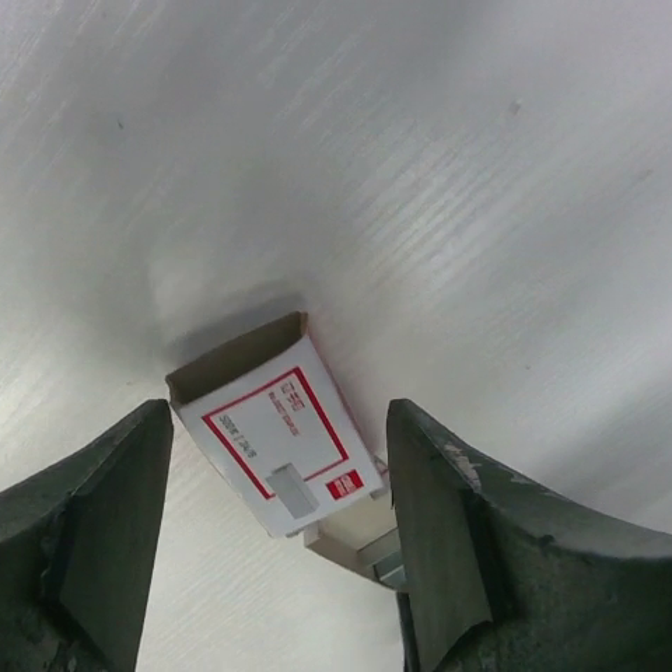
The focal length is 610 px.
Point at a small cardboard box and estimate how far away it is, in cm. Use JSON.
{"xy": [252, 392], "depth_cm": 14.3}
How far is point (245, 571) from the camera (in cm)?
22.5
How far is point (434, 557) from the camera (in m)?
0.102
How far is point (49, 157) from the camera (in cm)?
11.6
